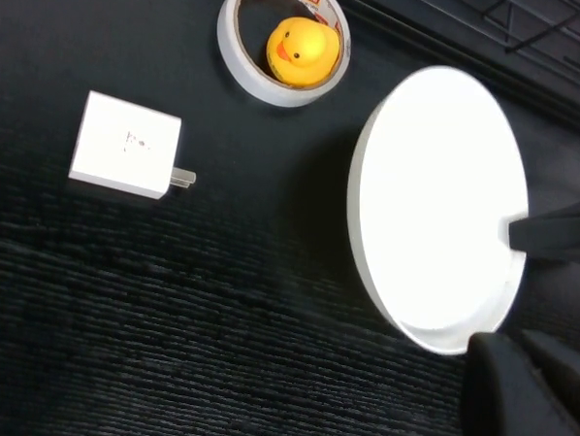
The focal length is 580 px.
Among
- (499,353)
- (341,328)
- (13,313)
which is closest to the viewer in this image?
(499,353)

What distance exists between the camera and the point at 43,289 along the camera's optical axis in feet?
1.076

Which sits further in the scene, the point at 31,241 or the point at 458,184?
the point at 458,184

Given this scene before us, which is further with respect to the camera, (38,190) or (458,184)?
(458,184)

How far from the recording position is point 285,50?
1.315 ft

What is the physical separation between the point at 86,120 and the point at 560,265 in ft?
1.310

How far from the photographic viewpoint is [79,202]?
345mm

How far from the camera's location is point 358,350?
0.406 m

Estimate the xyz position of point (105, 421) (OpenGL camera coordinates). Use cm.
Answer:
(-10.4, -11.4, -32.8)

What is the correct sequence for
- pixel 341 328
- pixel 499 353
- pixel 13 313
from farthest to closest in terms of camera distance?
1. pixel 341 328
2. pixel 13 313
3. pixel 499 353

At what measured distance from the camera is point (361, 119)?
448 millimetres

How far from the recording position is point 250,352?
0.373 meters

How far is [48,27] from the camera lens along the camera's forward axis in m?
0.359

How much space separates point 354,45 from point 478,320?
228mm

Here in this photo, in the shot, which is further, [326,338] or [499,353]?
[326,338]

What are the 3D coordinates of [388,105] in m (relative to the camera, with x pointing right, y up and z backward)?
(0.064, 0.073, -0.384)

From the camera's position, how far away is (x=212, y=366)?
0.360 metres

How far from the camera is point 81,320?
1.094ft

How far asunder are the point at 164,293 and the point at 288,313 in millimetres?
84

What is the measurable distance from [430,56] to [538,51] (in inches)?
4.53

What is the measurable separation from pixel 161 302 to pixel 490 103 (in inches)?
10.81

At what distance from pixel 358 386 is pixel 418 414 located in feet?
0.173

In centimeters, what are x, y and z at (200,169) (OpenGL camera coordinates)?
(-5.9, 3.2, -38.3)
